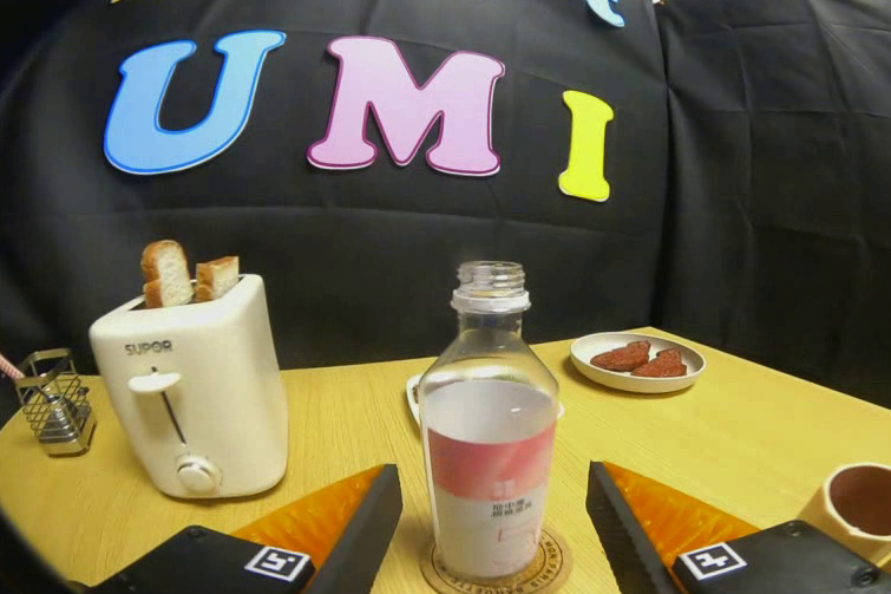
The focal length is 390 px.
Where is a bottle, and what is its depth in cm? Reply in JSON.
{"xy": [489, 428], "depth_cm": 13.8}
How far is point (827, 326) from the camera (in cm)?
71.6
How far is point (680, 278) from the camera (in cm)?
103.3
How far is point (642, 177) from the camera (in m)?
0.92
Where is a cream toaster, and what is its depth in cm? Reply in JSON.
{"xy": [196, 398], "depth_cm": 17.0}
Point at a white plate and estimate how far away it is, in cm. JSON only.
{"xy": [639, 374], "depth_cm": 48.3}
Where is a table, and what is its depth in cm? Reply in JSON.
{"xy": [753, 438], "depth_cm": 34.3}
